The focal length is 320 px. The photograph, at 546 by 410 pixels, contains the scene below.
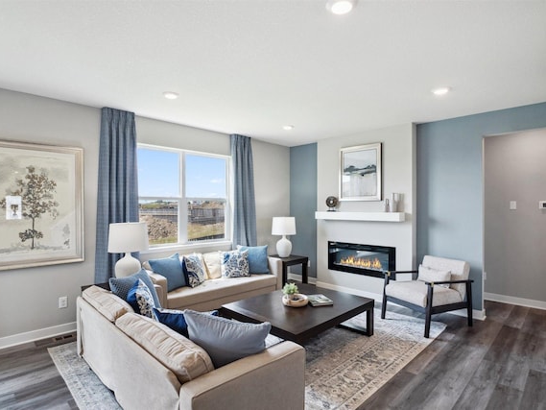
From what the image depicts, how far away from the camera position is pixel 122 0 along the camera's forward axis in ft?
5.81

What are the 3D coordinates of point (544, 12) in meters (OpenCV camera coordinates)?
(1.60, -1.13, 1.88)

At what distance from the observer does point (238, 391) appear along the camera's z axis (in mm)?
1461

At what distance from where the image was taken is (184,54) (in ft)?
7.89

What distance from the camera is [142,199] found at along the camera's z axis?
4188mm

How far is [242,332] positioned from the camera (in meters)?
1.65

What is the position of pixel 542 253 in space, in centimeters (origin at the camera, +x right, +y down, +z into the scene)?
(367, 67, 434)

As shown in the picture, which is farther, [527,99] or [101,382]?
[527,99]

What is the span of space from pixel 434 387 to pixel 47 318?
3751mm

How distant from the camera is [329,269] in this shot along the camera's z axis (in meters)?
5.39

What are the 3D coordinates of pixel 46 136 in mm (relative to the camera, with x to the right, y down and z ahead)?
(-2394, -719, 3355)

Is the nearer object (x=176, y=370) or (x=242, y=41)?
(x=176, y=370)

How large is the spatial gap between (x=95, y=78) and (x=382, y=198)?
387cm

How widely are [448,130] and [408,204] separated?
1.10m

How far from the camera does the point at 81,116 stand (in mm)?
3591

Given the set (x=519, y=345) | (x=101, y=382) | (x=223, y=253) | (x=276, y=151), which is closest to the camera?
(x=101, y=382)

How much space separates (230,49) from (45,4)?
1115mm

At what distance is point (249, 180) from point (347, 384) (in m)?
3.49

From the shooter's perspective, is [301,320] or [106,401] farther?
[301,320]

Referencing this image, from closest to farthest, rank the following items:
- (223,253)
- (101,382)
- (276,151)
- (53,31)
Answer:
1. (53,31)
2. (101,382)
3. (223,253)
4. (276,151)

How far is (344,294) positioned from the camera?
11.9 feet

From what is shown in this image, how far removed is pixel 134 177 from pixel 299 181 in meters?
3.10

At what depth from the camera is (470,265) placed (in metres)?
4.05
